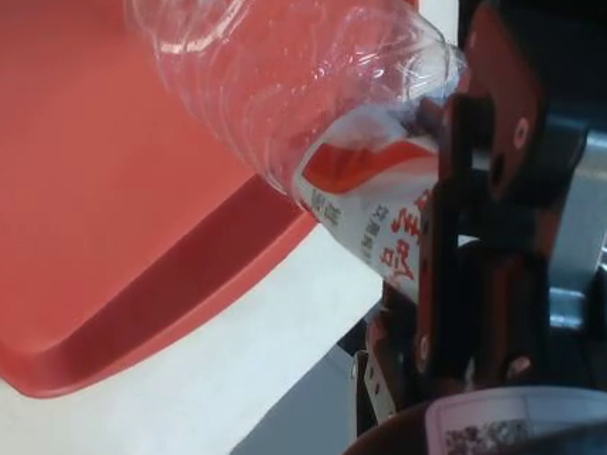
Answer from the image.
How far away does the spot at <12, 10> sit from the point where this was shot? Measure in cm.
27.3

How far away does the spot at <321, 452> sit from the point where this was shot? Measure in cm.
115.7

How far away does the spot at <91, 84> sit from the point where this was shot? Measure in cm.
31.1

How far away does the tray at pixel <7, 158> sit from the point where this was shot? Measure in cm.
30.2

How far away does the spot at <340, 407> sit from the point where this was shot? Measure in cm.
118.7

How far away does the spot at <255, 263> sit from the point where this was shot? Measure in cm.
42.0

